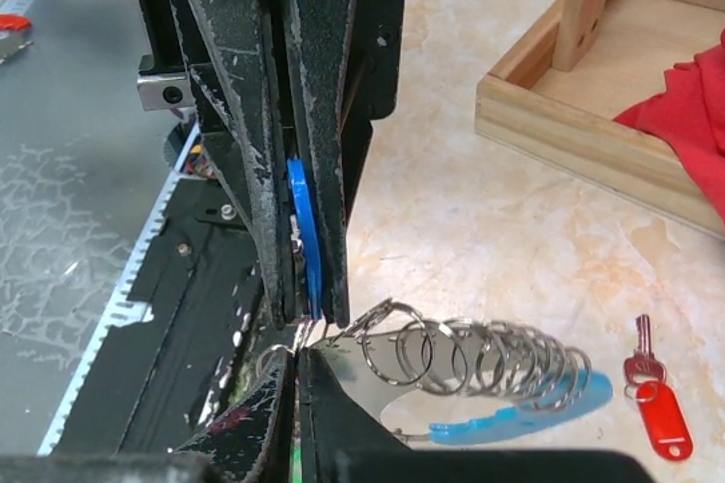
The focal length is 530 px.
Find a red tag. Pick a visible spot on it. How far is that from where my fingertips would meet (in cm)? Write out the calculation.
Where the fingertips would meet: pixel (301, 359), depth ≈ 14.9 cm
Red tag: pixel (669, 436), depth ≈ 31.3 cm
Ahead = object depth - fingertip depth = 31.3 - 14.9 = 16.4 cm
Right of the fingertips ≈ 21.8 cm
Down from the fingertips ≈ 7.0 cm
Distance = √(ahead² + right² + down²) = √(16.4² + 21.8² + 7.0²) = 28.2 cm
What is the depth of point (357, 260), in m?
0.419
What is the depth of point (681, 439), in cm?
31.1
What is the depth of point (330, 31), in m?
0.102
